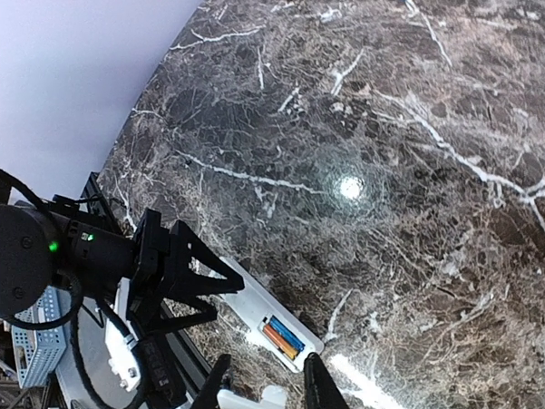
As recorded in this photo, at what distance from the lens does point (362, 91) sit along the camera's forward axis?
0.311m

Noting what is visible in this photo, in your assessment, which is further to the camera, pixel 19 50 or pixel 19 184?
pixel 19 50

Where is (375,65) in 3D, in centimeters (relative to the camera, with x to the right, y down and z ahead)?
(11.5, -15.4, 30.9)

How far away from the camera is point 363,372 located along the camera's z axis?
237 millimetres

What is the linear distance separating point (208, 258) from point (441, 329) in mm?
205

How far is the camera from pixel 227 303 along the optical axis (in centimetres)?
31.4

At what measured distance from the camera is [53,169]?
1.999 ft

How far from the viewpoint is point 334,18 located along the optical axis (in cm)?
36.1

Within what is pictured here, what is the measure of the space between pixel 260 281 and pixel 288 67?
0.271 metres

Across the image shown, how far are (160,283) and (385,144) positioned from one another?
0.765ft

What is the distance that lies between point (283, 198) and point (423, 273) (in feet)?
0.541

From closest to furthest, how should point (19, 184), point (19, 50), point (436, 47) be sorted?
point (19, 184) → point (436, 47) → point (19, 50)

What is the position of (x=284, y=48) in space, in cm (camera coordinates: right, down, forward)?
(1.7, -21.8, 39.8)

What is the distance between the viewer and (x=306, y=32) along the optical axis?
38.2cm

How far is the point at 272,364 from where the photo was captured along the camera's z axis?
289 millimetres

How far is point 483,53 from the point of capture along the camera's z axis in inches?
9.39

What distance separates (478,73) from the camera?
0.239 meters

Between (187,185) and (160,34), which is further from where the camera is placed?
(160,34)

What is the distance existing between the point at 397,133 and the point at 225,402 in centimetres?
27.5

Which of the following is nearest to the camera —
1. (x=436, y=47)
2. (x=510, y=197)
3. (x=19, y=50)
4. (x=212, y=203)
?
(x=510, y=197)

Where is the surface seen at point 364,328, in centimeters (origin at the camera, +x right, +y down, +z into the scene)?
(8.0, 10.8, 24.9)

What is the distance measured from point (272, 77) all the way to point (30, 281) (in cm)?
36.5

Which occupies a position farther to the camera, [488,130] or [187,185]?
[187,185]
